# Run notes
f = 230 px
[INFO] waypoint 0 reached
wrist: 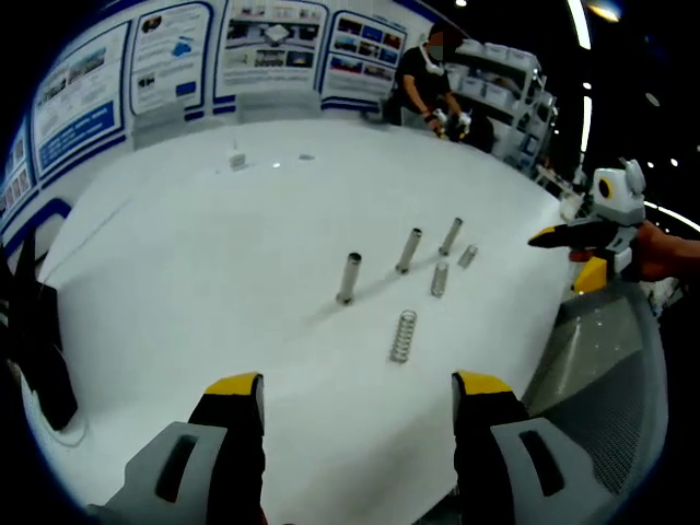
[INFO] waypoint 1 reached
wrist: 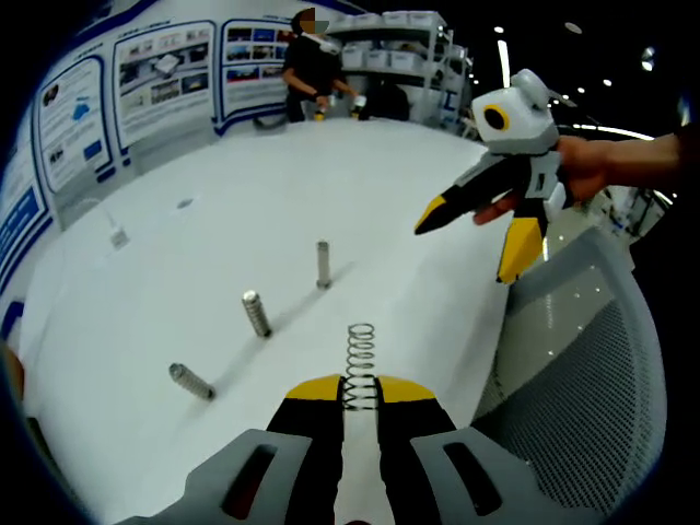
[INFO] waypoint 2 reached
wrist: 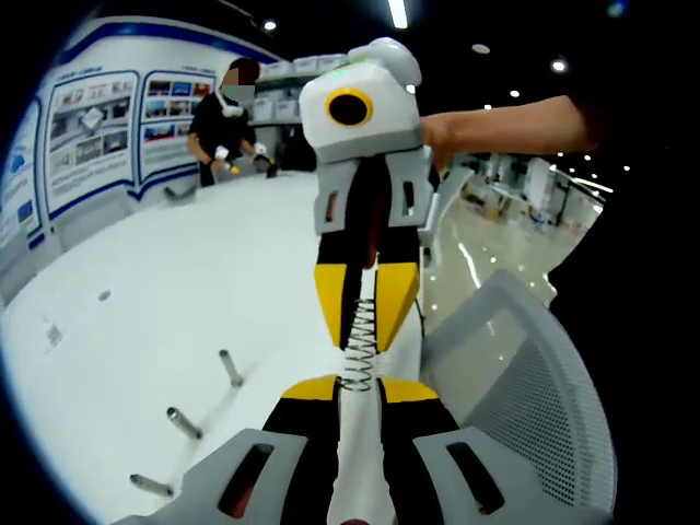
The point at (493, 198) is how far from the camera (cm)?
The camera is 459.1 centimetres from the point at (493, 198).
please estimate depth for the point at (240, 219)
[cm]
I'd say 67.4 centimetres.
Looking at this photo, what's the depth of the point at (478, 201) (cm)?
It's roughly 485.7 centimetres from the lens.
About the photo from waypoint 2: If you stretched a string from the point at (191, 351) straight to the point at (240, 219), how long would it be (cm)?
Somewhere around 52.9 centimetres.
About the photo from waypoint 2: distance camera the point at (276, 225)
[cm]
65.1 centimetres.
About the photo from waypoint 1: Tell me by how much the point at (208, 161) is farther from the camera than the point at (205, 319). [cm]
About 40.3 centimetres further away.
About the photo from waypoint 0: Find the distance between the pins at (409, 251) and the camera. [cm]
Roughly 24.9 centimetres from the viewpoint.
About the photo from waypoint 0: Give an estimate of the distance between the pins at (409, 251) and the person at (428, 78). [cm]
roughly 153.4 centimetres
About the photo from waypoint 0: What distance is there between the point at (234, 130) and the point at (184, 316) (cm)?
Best guess: 82.3 centimetres.
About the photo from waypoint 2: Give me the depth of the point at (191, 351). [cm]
Approximately 24.4 centimetres.
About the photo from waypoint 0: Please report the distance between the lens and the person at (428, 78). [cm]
Roughly 107.9 centimetres from the viewpoint.
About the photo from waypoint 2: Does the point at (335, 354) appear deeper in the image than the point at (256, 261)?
nope
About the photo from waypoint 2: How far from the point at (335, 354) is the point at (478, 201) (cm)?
Approximately 573.7 centimetres.
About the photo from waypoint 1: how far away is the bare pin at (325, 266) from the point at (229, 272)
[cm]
Looks like 13.2 centimetres.
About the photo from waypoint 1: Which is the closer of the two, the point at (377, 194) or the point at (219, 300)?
The point at (219, 300) is in front.
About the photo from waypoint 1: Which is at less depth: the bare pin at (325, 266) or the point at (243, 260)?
The bare pin at (325, 266).
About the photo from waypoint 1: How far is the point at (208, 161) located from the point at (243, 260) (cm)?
roughly 59.7 centimetres
